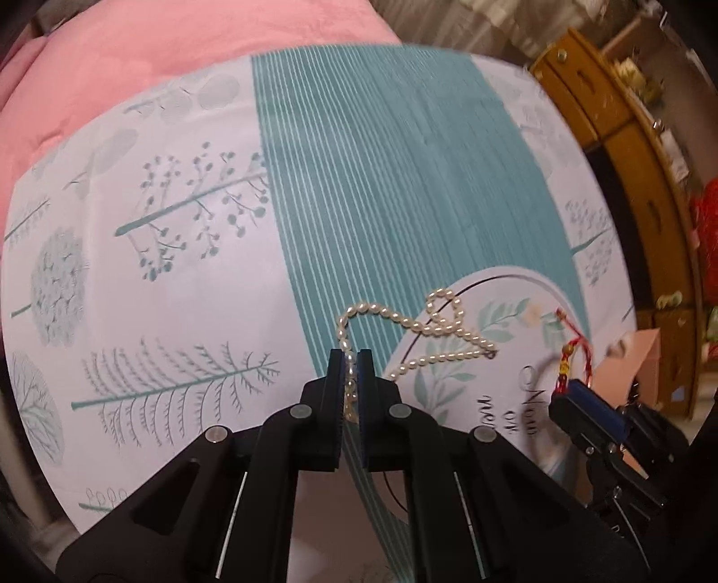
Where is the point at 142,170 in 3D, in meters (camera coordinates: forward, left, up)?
(0.124, 0.129, 0.069)

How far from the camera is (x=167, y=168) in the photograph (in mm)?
127

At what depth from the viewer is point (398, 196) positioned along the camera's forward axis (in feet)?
0.493

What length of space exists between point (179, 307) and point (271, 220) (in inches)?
2.56

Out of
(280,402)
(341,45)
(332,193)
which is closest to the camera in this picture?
(280,402)

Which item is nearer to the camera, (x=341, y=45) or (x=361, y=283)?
(x=361, y=283)

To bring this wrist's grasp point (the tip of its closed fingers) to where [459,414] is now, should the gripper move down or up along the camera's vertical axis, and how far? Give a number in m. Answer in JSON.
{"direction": "down", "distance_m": 0.040}

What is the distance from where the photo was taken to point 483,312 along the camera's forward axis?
14.9 centimetres

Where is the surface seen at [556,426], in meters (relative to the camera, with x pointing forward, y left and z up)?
(0.146, -0.156, -0.110)

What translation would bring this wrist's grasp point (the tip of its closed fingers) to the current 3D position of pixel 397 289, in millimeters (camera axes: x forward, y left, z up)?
(10, -24, 31)

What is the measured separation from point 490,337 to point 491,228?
0.069m

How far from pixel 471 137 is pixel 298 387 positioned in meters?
0.202

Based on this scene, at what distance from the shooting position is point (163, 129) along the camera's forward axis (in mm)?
130

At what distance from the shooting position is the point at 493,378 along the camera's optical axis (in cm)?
14.3

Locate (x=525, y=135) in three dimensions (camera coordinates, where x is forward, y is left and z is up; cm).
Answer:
(19.0, -15.9, 13.5)

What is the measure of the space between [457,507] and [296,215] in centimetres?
13.7

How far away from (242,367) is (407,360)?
0.082m

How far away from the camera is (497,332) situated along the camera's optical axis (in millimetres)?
149

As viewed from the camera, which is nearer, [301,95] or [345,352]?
[345,352]

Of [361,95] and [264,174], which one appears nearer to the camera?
[264,174]

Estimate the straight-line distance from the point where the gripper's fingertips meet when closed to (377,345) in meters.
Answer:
0.014

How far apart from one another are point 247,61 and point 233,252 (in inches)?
6.20

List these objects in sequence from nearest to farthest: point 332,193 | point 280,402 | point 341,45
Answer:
1. point 280,402
2. point 332,193
3. point 341,45

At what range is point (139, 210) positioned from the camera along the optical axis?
0.395 feet

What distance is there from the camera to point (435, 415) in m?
0.133

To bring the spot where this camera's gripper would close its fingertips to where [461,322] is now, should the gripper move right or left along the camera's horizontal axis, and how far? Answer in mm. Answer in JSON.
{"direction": "right", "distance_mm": 61}

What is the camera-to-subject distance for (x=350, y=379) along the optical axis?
0.125m
